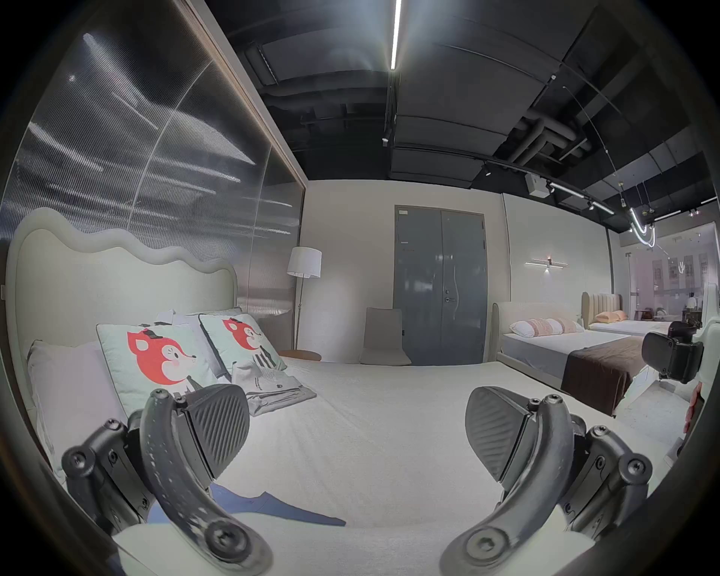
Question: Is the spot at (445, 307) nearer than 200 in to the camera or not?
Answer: Yes.

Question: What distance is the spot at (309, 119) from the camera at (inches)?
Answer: Roughly 105.3 in.

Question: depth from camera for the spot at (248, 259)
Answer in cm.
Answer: Roughly 171.8 cm.

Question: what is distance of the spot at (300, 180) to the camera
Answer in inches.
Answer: Roughly 109.9 in.

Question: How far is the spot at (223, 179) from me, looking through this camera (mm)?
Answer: Roughly 1235 mm.

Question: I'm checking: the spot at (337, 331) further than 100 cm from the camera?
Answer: Yes.

